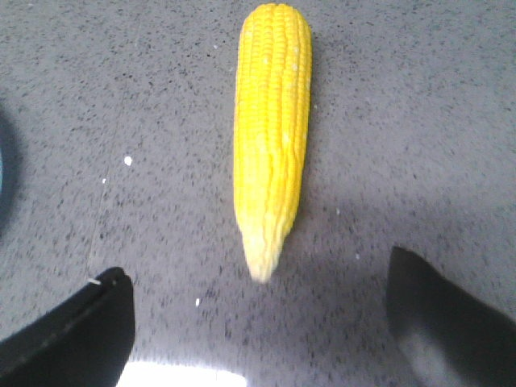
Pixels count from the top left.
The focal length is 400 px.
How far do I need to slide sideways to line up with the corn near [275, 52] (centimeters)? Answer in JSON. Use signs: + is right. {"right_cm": 0.9}
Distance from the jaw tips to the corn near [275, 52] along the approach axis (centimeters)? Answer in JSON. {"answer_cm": 17.5}
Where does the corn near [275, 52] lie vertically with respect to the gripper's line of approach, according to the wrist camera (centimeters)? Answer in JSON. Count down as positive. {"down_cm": -6.0}
